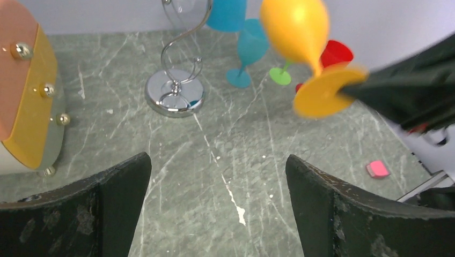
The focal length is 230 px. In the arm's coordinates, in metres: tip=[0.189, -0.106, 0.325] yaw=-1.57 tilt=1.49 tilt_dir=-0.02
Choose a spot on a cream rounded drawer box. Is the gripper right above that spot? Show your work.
Cream rounded drawer box: at (35, 119)
Going straight down, the gripper lands at: (173, 239)
Error right in the picture ≈ -0.219 m
Error up in the picture ≈ 0.120 m
Picture right, in the arm's axes = (cos(yaw), sin(yaw)) = (cos(-1.57), sin(-1.57)) = (0.001, -1.000)
Picture up, in the arm's axes = (-sin(yaw), cos(yaw)) = (1.000, 0.001)
Move = error right × picture right + error up × picture up = -0.219 × (0.001, -1.000) + 0.120 × (1.000, 0.001) = (0.120, 0.219) m
Target = tip + move = (0.189, -0.106) + (0.120, 0.219) = (0.309, 0.113) m
Distance to move = √(0.120² + 0.219²) = 0.250 m
Lined up (within 0.02 m)? 0.250 ≥ 0.02, so no
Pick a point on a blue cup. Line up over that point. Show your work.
Blue cup: at (226, 19)
Going straight down, the gripper lands at: (173, 239)
Error right in the picture ≈ 0.034 m
Error up in the picture ≈ 0.370 m
Picture right, in the arm's axes = (cos(yaw), sin(yaw)) = (cos(-1.57), sin(-1.57)) = (0.001, -1.000)
Picture up, in the arm's axes = (-sin(yaw), cos(yaw)) = (1.000, 0.001)
Move = error right × picture right + error up × picture up = 0.034 × (0.001, -1.000) + 0.370 × (1.000, 0.001) = (0.370, -0.034) m
Target = tip + move = (0.189, -0.106) + (0.370, -0.034) = (0.559, -0.140) m
Distance to move = √(0.370² + (-0.034)²) = 0.372 m
Lined up to begin with (within 0.02 m)? 0.372 ≥ 0.02, so no
